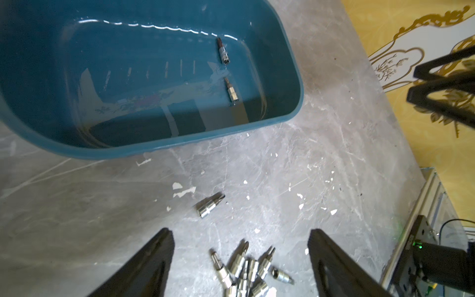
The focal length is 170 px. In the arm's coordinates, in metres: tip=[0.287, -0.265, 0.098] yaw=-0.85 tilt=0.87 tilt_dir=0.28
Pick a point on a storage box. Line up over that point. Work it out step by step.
Storage box: at (115, 153)
Where the gripper would land: (198, 219)
Error right in the picture ≈ -0.070 m
Error up in the picture ≈ 0.046 m
Picture right, in the arm's axes = (cos(yaw), sin(yaw)) = (cos(-0.85), sin(-0.85)) = (0.660, -0.751)
Picture up, in the arm's axes = (-sin(yaw), cos(yaw)) = (0.751, 0.660)
Move = error right · picture right + error up · picture up = -0.070 · (0.660, -0.751) + 0.046 · (0.751, 0.660) = (-0.012, 0.083) m
Target = tip + move = (0.287, -0.265) + (-0.012, 0.083) = (0.275, -0.182) m
Distance to move = √((-0.012)² + 0.083²) = 0.084 m
Already lined up (within 0.02 m)? 0.084 ≥ 0.02, so no
